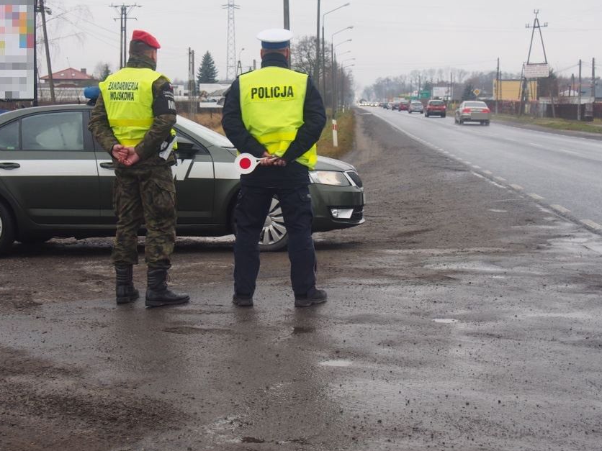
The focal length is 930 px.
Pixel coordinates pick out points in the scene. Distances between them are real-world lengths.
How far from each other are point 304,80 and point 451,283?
204 centimetres

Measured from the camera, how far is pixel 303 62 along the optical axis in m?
70.1

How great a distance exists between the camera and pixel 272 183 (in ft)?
20.5

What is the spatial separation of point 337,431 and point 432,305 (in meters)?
2.61

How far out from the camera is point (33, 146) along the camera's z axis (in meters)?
8.89

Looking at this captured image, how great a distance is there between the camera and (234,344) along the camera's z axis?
5.24 meters

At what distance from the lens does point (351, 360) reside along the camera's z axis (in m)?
4.89

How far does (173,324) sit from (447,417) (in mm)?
2279

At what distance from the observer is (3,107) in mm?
41084

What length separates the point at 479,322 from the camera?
5.77 metres

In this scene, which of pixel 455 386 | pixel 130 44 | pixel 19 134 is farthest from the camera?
pixel 19 134

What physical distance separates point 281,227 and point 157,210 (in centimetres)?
263

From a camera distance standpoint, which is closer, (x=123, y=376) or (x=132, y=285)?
(x=123, y=376)

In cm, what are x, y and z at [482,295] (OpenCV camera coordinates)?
(129, 50, 662)

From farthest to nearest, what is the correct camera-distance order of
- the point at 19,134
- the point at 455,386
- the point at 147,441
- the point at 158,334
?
the point at 19,134 > the point at 158,334 > the point at 455,386 > the point at 147,441

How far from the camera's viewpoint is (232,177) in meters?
8.76

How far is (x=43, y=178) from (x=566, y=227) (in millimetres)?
5925

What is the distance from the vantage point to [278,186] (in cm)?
625

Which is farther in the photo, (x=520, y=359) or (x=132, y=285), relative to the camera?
(x=132, y=285)

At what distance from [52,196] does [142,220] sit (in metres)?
2.50

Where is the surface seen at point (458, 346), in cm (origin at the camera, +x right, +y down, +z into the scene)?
(87, 67, 519)

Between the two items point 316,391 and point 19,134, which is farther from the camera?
point 19,134

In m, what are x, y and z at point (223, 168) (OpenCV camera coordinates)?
(-0.73, -0.54, 8.76)
